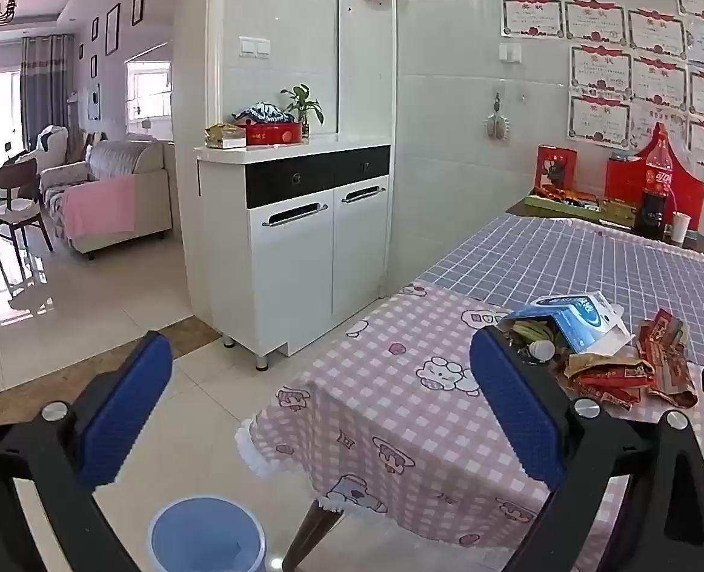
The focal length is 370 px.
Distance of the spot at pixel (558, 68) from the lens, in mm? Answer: 1143 mm or so.
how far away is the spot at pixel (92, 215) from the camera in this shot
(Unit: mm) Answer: Roughly 2113 mm from the viewpoint.
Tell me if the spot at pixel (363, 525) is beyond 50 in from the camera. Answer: no
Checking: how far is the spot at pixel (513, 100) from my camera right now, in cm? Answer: I'd say 131.6 cm.
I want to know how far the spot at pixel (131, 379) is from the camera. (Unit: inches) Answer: I'd estimate 3.4 in.
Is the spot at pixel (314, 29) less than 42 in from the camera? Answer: no
